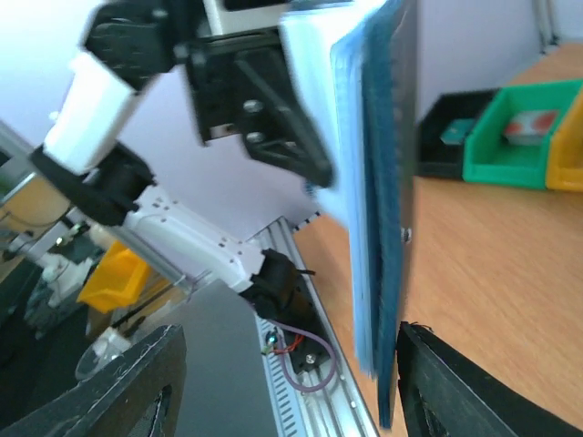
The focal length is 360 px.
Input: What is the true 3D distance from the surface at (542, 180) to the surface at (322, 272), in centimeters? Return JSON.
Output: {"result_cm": 37.8}
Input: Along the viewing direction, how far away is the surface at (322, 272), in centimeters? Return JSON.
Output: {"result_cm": 67.9}
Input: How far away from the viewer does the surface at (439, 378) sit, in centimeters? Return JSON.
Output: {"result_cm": 6.9}
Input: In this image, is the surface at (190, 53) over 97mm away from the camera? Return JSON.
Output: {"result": true}
